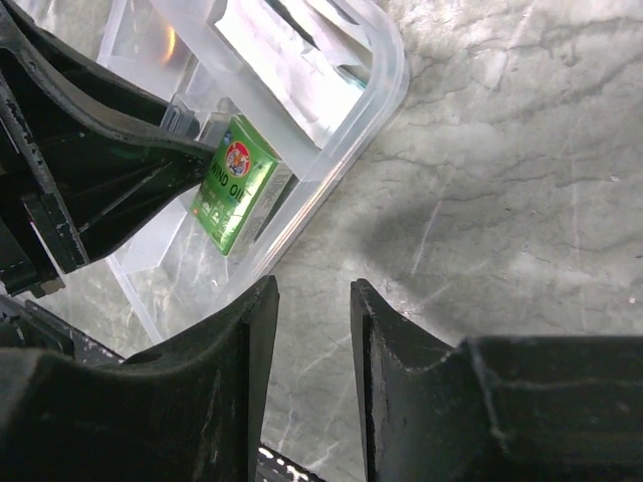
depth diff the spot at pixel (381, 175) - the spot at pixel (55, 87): 0.052 m.
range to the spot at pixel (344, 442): 0.190 m.
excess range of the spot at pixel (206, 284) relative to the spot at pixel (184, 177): 0.052 m.
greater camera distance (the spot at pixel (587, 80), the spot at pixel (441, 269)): The spot at pixel (441, 269).
